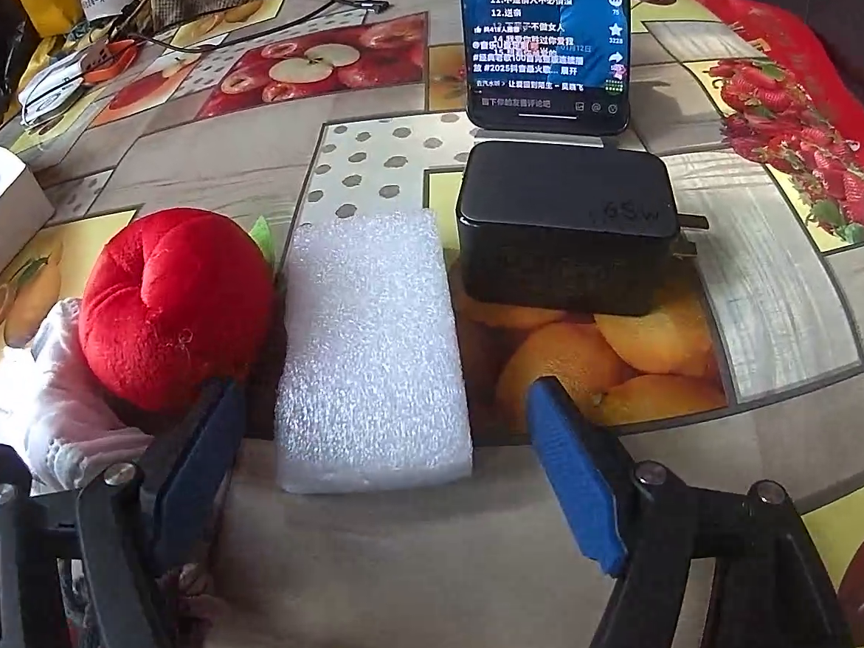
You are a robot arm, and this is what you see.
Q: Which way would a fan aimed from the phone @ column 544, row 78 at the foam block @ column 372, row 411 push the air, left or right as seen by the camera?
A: left
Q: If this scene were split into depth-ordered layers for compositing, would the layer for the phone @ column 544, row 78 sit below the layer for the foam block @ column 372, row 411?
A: yes
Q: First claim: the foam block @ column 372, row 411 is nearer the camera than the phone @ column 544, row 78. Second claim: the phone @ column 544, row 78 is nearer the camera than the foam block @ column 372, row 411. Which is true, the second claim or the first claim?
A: the first claim
